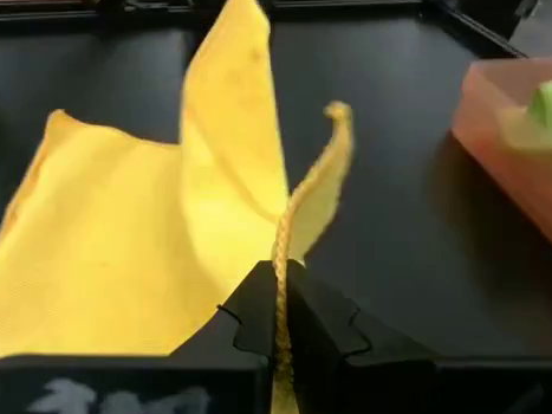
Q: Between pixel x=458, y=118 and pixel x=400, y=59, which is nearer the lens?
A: pixel x=458, y=118
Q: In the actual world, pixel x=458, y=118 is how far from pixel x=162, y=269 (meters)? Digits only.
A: 0.321
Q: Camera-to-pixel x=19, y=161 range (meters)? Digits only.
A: 0.312
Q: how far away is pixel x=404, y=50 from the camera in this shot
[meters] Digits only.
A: 0.539
